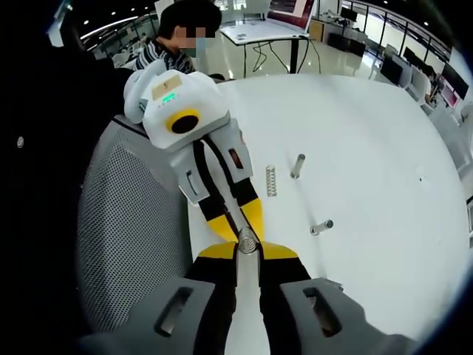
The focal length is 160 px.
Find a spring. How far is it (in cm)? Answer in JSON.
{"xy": [271, 190], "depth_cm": 26.0}
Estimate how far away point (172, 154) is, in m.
0.153
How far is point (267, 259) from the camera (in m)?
0.082
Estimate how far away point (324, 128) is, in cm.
32.0
